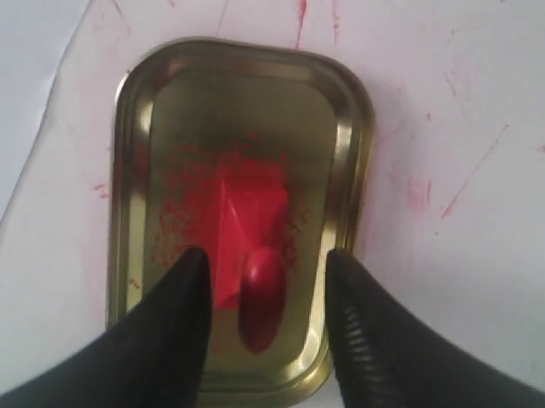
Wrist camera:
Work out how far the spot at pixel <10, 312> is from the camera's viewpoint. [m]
0.159
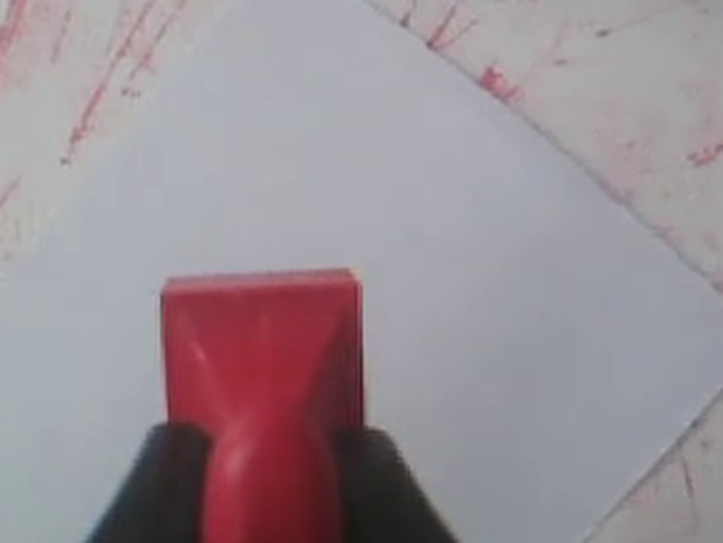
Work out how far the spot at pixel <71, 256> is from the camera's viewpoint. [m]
0.200
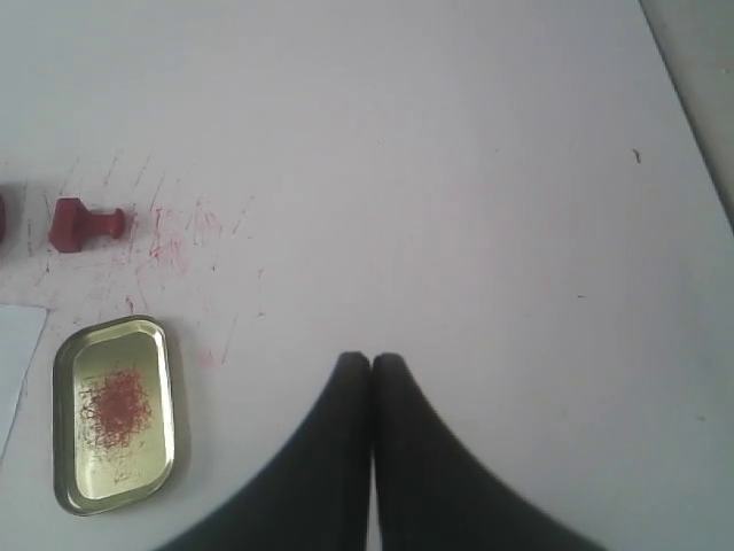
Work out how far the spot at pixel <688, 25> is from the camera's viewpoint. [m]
0.541
